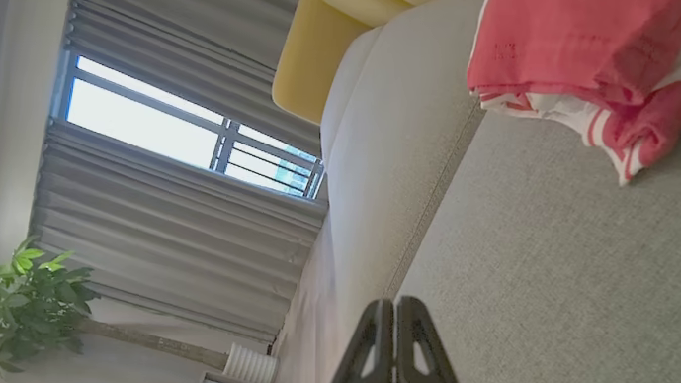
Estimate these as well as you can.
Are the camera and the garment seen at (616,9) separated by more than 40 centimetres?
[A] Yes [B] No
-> [B] No
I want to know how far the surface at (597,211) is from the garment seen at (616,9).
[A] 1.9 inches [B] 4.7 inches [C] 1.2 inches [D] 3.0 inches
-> [D] 3.0 inches
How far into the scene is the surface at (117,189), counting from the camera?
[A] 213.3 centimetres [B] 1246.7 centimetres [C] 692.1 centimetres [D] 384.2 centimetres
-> [D] 384.2 centimetres
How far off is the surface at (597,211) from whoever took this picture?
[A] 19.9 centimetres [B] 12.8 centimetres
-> [A] 19.9 centimetres
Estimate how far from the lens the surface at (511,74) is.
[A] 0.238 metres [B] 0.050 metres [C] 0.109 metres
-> [A] 0.238 metres
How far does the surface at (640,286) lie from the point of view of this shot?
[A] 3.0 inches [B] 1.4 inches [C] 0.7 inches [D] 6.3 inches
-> [D] 6.3 inches
